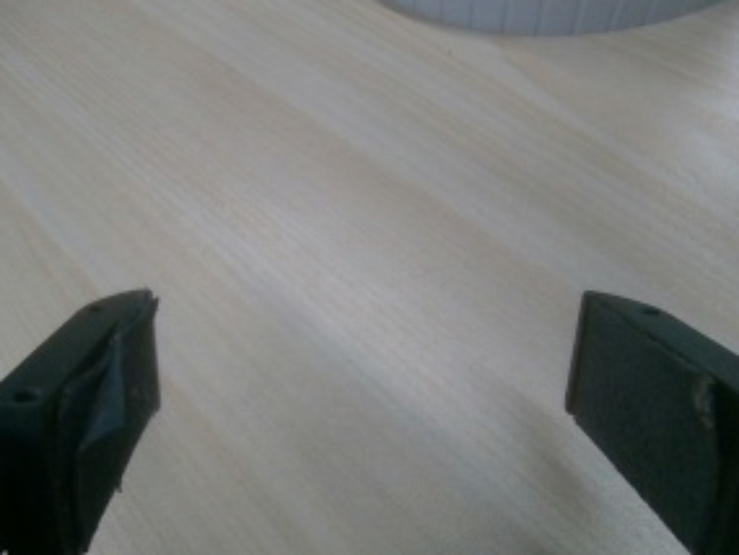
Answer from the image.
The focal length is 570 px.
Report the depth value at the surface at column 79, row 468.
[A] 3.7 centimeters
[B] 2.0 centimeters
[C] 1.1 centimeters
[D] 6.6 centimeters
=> [D]
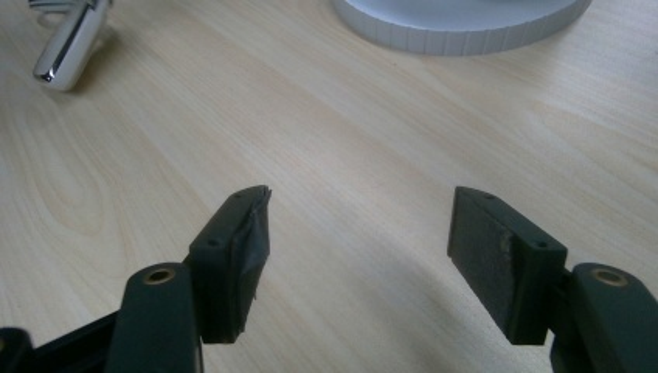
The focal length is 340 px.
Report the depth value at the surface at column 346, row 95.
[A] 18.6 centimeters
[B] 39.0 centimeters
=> [A]
